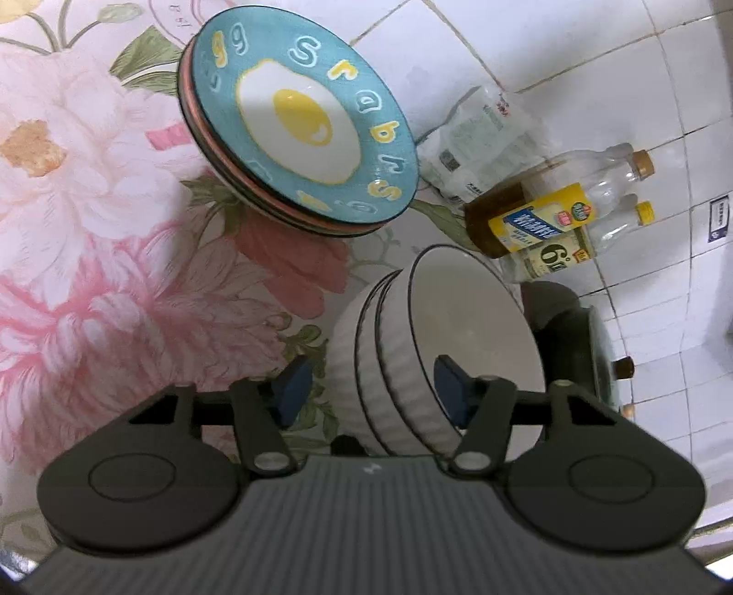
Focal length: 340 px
| camera-to-point [197, 285] distance | 17.3 centimetres |
| larger camera distance point [627, 288] or point [166, 118] | point [627, 288] |
| point [222, 510] or point [567, 254] farther away | point [567, 254] |
| point [200, 165] depth value | 19.1 centimetres |
| point [197, 285]–point [627, 288] distance | 77.0 centimetres |
| camera range to point [285, 115] | 22.6 centimetres |
